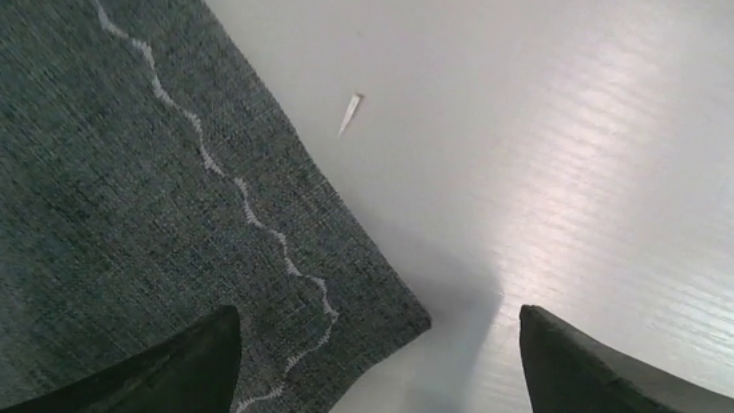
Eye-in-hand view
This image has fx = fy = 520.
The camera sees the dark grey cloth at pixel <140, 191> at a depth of 14.7 centimeters.
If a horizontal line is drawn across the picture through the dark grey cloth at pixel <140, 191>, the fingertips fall below it.
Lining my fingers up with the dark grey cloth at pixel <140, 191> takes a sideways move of 6.8 centimeters left.
